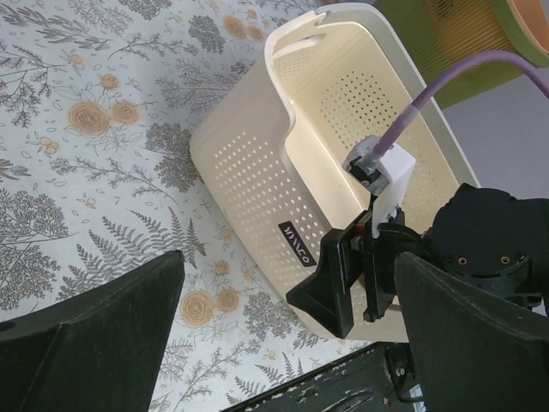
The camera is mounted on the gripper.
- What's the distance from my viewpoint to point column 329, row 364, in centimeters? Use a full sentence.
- Looking through the camera, point column 329, row 364 is about 50.9 cm away.
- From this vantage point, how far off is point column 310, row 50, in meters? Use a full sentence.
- Point column 310, row 50 is at a depth of 0.470 m.
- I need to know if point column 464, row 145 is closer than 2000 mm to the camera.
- Yes.
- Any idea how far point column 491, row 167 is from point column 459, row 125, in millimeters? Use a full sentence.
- In the real scene, point column 491, row 167 and point column 459, row 125 are separated by 126 mm, point to point.
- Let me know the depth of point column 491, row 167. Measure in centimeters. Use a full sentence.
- The estimated depth of point column 491, row 167 from the camera is 80.4 cm.
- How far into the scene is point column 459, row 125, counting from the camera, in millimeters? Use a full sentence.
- The distance between the lens and point column 459, row 125 is 853 mm.
